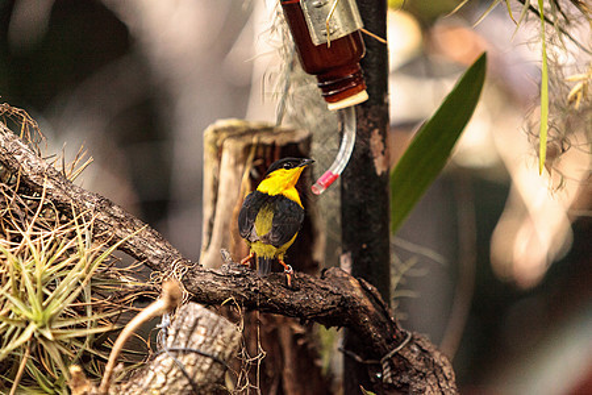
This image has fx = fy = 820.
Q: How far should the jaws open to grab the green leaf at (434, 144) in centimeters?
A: 3.3 cm
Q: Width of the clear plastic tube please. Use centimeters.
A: 0.9 cm
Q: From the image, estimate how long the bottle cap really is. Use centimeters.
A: 2.9 cm
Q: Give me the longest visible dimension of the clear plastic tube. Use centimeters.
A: 6.8 cm
